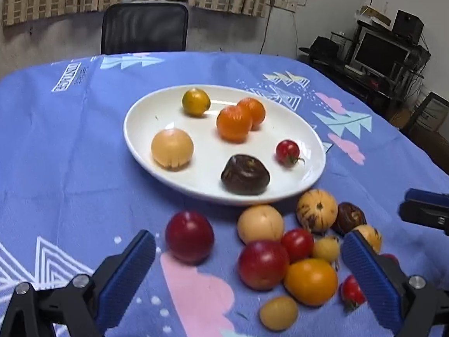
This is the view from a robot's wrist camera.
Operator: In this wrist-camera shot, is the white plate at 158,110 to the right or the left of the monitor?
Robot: left
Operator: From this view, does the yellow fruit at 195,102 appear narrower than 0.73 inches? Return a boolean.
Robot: false
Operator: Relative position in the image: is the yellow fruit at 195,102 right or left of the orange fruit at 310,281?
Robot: left
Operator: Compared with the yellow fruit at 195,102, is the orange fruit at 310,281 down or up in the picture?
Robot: down
